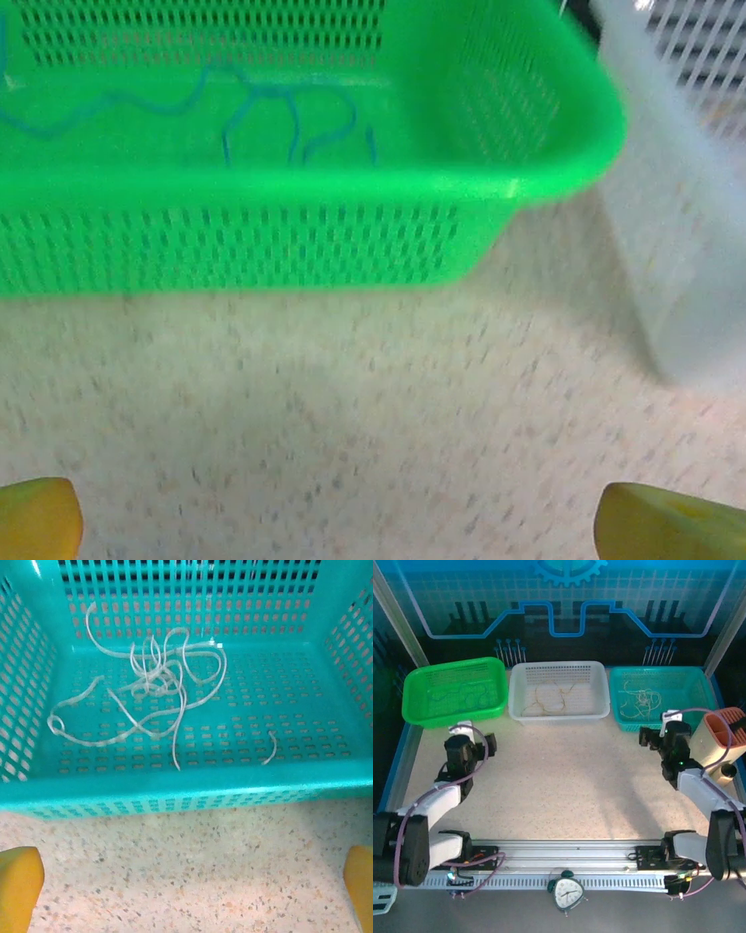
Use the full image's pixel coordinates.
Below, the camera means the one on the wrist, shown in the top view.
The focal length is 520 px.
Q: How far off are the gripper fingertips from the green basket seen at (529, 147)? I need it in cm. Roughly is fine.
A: 21 cm.
